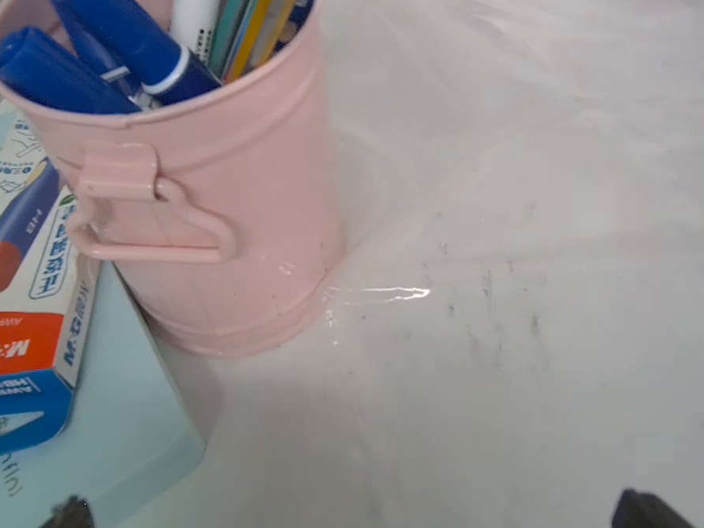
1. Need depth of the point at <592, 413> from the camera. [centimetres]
19.0 centimetres
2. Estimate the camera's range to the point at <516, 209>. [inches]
9.4 inches
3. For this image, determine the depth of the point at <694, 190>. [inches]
9.4 inches
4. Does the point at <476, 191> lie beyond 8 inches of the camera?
Yep
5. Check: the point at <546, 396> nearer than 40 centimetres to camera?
Yep
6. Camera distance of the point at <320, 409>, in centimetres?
19.7 centimetres
